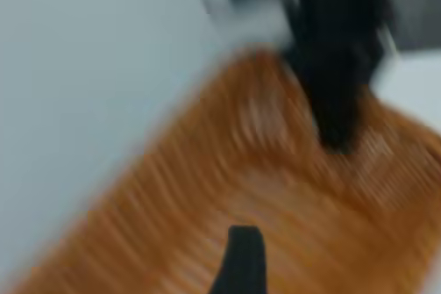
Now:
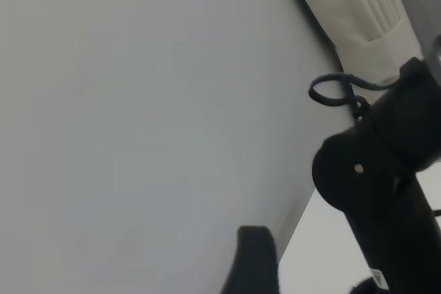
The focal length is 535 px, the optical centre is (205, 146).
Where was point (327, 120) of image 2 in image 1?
[261, 19]
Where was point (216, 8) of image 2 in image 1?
out of view
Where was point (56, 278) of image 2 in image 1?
out of view
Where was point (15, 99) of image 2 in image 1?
out of view
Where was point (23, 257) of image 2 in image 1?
out of view
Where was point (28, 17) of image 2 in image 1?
out of view
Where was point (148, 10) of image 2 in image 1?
out of view
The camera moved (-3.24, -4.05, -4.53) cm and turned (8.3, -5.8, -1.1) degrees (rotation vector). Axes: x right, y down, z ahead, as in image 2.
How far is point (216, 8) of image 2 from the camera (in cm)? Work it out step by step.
Match in image 1: out of view, so can't triangulate
Depth by eye ≈ 88.6 cm
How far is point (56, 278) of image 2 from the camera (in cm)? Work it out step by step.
Match in image 1: out of view, so can't triangulate
Depth by eye ≈ 63.7 cm
